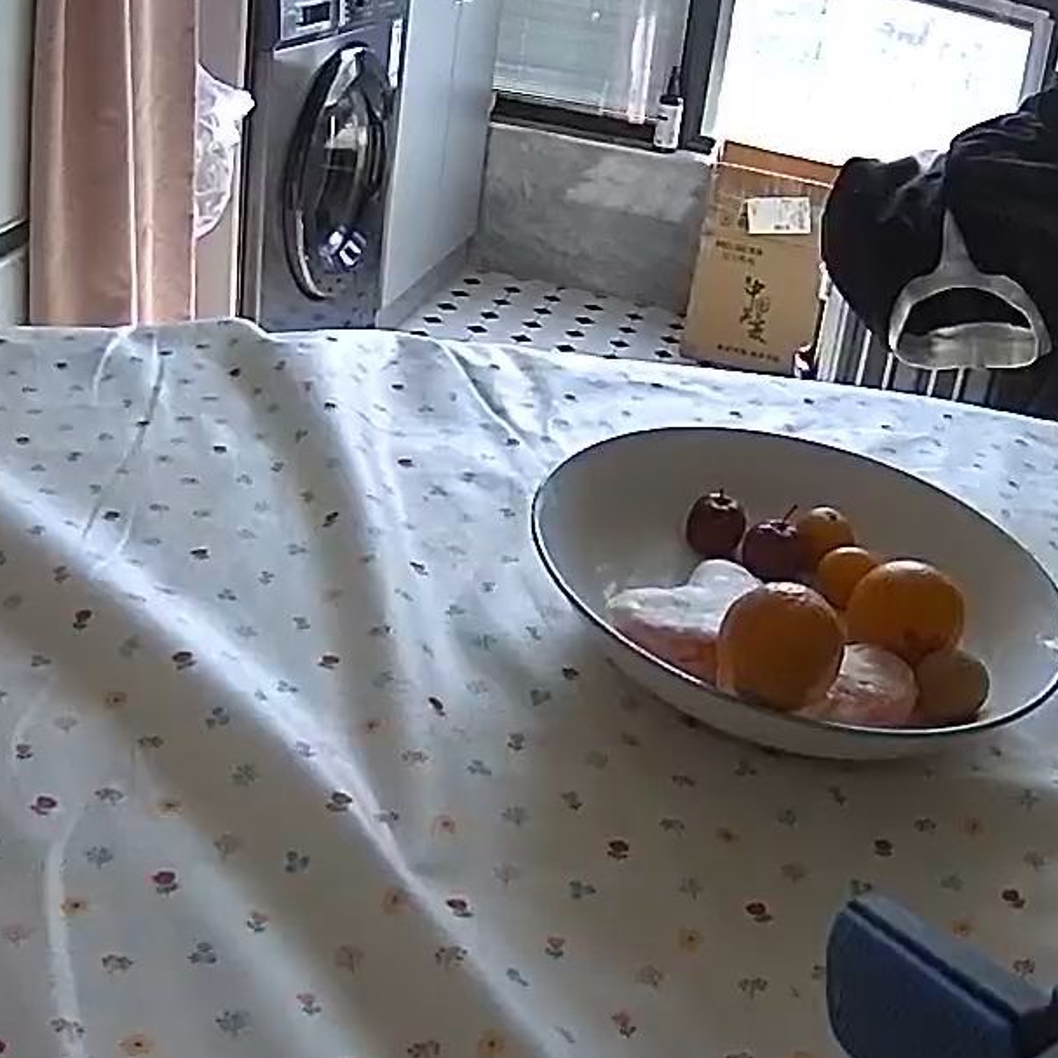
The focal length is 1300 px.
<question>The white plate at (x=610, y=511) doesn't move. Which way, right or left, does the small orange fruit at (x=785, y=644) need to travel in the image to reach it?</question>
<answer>Left.</answer>
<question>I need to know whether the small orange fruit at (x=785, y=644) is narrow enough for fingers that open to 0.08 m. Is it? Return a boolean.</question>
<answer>True</answer>
